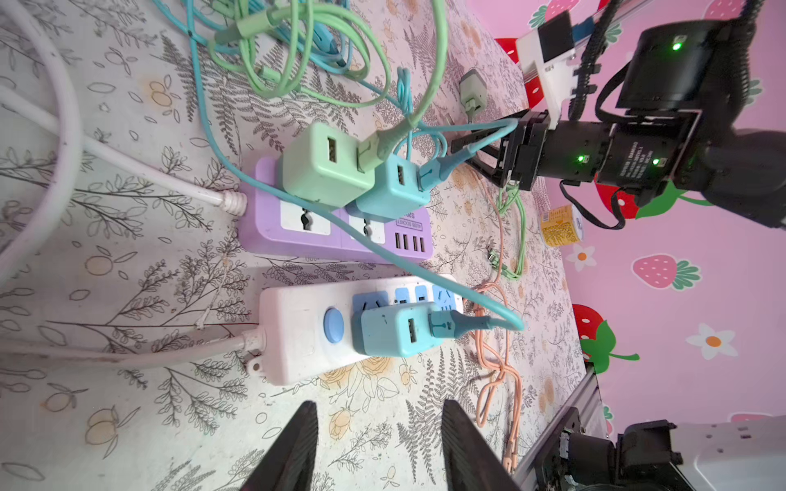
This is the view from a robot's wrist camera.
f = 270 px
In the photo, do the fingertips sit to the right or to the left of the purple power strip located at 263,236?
right
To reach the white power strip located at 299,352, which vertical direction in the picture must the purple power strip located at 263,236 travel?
down
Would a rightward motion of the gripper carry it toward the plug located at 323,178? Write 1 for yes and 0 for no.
0
